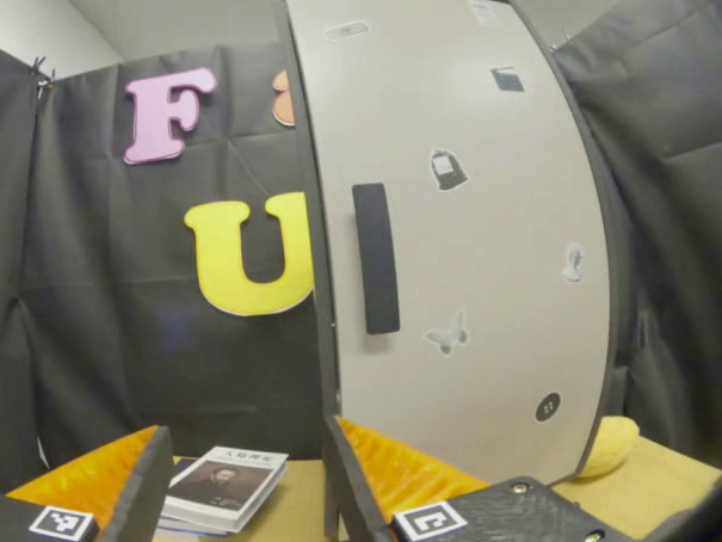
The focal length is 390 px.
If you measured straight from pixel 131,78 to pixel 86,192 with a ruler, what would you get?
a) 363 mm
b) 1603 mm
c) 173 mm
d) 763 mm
a) 363 mm
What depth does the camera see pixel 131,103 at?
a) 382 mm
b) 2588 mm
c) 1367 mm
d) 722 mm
d) 722 mm
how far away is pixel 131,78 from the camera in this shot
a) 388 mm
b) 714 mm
b) 714 mm
